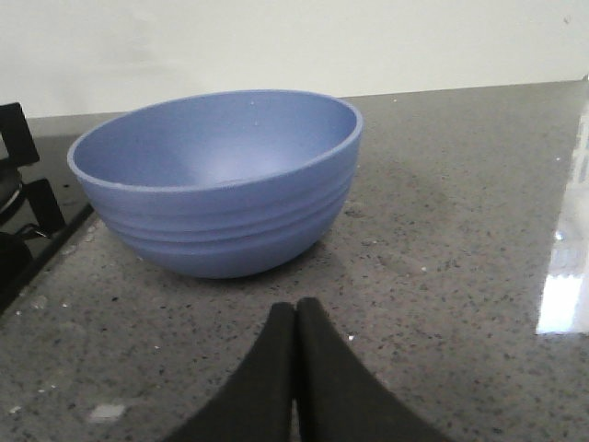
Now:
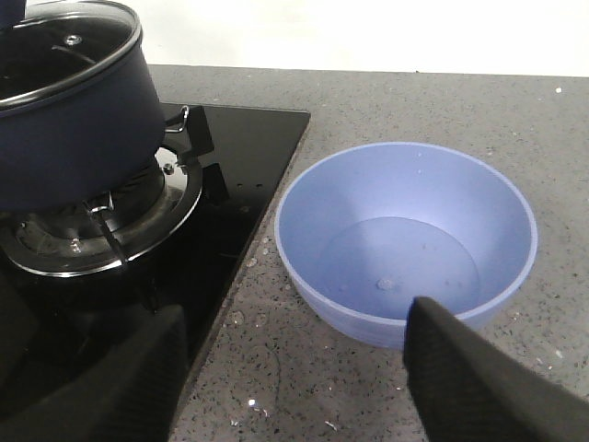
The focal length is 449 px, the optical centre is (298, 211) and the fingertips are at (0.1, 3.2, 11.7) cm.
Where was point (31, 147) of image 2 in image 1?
out of view
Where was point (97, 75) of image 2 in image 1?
out of view
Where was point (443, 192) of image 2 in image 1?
[280, 134]
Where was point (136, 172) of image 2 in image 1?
out of view
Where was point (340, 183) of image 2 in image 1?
[164, 138]
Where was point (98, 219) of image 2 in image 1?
out of view
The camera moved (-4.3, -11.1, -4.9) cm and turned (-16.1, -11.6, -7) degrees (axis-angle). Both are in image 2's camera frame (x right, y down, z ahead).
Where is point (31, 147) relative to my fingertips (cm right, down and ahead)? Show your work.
In image 1: out of view, so can't triangulate
Depth ≈ 27.1 cm
Right of the camera ≈ -15.9 cm
Down from the camera ≈ -3.8 cm
Offset = (right, down, depth) − fingertips = (-15.9, -3.8, 27.1) − (0.1, 3.2, 11.7) = (-16.0, -7.0, 15.4) cm
Between the fingers? no
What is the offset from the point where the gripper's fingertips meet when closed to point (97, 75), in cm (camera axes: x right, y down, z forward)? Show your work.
In image 1: out of view, so can't triangulate
Depth ≈ 27.5 cm
Right of the camera = (x − centre x) × depth ÷ focal length = (97 − 298) × 27.5 ÷ 449 = -12.3 cm
Down from the camera = (y − centre y) × depth ÷ focal length = (75 − 211) × 27.5 ÷ 449 = -8.3 cm
Offset = (right, down, depth) − fingertips = (-12.3, -8.3, 27.5) − (0.1, 3.2, 11.7) = (-12.4, -11.5, 15.8) cm
Between the fingers? no
